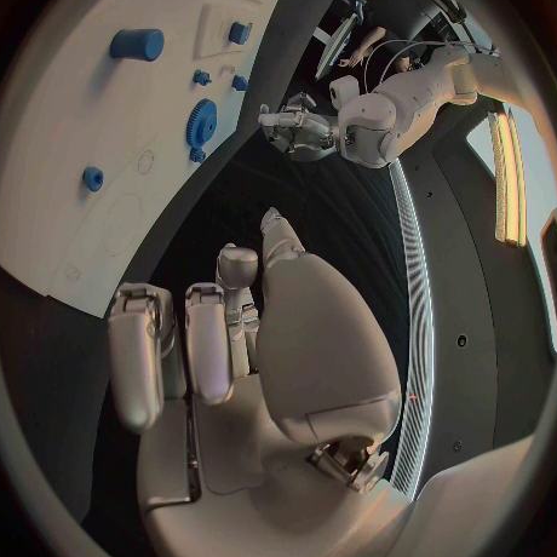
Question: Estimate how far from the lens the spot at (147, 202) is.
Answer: 0.16 meters

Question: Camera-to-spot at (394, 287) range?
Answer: 1.12 meters

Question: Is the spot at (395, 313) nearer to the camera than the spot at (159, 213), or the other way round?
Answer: the spot at (159, 213)

